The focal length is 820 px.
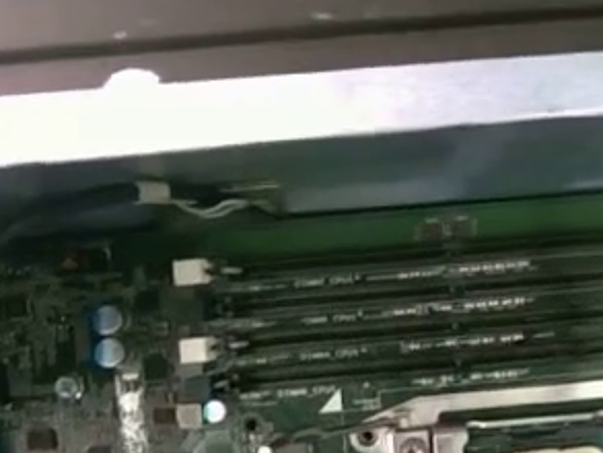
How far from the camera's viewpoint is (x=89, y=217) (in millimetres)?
217

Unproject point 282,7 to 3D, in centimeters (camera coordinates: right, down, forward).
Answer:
(-0.1, -2.1, 8.4)

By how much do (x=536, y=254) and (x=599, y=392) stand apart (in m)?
0.043

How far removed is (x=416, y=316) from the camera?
22.7 cm

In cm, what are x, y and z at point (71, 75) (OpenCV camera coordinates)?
(-2.2, -1.5, 8.7)

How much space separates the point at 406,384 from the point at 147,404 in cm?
7.4

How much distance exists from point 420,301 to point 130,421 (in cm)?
8.9

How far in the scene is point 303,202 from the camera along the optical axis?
0.762ft

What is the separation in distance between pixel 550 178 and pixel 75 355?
0.462 ft

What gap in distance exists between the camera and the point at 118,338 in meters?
0.238

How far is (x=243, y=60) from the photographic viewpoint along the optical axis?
0.085 meters

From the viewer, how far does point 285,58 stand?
0.278 feet

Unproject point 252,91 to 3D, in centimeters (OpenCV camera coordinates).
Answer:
(-0.5, -1.3, 8.5)

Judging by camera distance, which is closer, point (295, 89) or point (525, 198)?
point (295, 89)

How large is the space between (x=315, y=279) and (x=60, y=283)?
0.237ft

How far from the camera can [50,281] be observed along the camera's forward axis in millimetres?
244

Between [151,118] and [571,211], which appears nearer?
[151,118]

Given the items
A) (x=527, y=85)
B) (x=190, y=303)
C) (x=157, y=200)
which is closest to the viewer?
(x=527, y=85)

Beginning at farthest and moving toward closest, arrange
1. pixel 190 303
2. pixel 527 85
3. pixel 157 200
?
pixel 190 303 → pixel 157 200 → pixel 527 85

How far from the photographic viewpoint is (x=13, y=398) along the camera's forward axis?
242mm

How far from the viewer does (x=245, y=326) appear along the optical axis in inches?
9.11

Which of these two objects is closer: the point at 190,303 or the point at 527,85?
the point at 527,85
